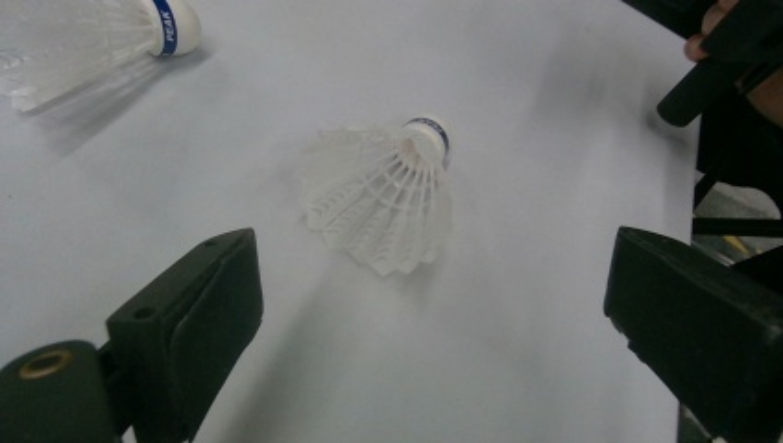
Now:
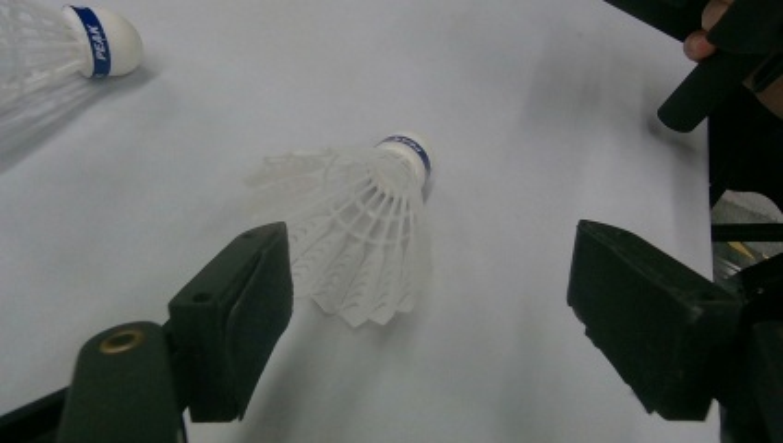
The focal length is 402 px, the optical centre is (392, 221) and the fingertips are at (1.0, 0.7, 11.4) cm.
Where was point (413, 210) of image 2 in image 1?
[434, 182]
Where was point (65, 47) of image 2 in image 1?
[142, 29]
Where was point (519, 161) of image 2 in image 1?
[528, 146]
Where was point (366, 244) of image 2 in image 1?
[392, 209]
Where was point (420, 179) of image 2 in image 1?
[440, 156]
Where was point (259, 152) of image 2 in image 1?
[302, 127]
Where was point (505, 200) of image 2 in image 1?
[513, 179]
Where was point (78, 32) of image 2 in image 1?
[153, 16]
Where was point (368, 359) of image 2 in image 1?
[393, 302]
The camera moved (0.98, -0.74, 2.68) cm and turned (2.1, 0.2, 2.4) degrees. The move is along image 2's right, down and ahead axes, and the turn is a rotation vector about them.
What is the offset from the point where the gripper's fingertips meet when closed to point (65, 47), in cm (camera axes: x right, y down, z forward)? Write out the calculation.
Same point in image 1: (142, 29)
Lens distortion: small
Corrected for the turn = (142, 29) rotated by (-2.1, -0.2, -2.4) degrees = (137, 57)
Parallax in x = 137 − 65 = 72 px
Pixels from centre = 137 − 392 = -255 px
Depth = (focal length × move right − pixels from centre × move ahead) / parallax = (402 × 0.98 − (-255) × 2.68) / 72 = (393.96 − (-683.4)) / 72 = 1077.36 / 72 = 15.0 cm
Right of the camera = (x − centre x) × depth / focal length = (65 − 392) × 15.0 / 402 = -12.2 cm
Down from the camera = (y − centre y) × depth / focal length = (47 − 221) × 15.0 / 402 = -6.5 cm
From the fingertips = (right, down, depth) − fingertips = (-12.2, -6.5, 15.0) − (1.0, 0.7, 11.4) = (-13.2, -7.2, 3.6) cm
Between the fingers? no
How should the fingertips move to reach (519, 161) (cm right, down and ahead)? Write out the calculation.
Same point in image 1: (528, 146)
Lens distortion: small
Corrected for the turn = (528, 146) rotated by (-2.1, -0.2, -2.4) degrees = (523, 156)
Parallax in y = 156 − 161 = -5 px, too small to triangulate
Estimated depth ≈ 21.6 cm
Right of the camera = (x − centre x) × depth / focal length = (519 − 392) × 21.6 / 402 = 6.8 cm
Down from the camera = (y − centre y) × depth / focal length = (161 − 221) × 21.6 / 402 = -3.2 cm
From the fingertips = (right, down, depth) − fingertips = (6.8, -3.2, 21.6) − (1.0, 0.7, 11.4) = (5.8, -3.9, 10.2) cm
Between the fingers? no
